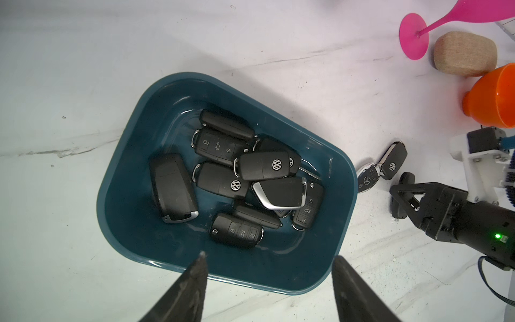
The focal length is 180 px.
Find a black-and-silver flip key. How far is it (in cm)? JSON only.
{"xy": [279, 193], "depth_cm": 22.4}
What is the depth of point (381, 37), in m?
0.300
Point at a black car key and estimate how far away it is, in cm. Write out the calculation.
Pixel: (235, 231)
Endpoints: (212, 224), (260, 239)
Apparent size = √((260 - 212)² + (239 - 224)²) = 50 px
Actual size ≈ 6.4 cm
Depth = focal length × actual size / apparent size = 180 × 6.4 / 50 = 23.0 cm
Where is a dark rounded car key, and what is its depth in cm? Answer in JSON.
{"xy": [260, 165], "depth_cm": 21.2}
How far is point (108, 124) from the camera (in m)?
0.191
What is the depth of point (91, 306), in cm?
19.6
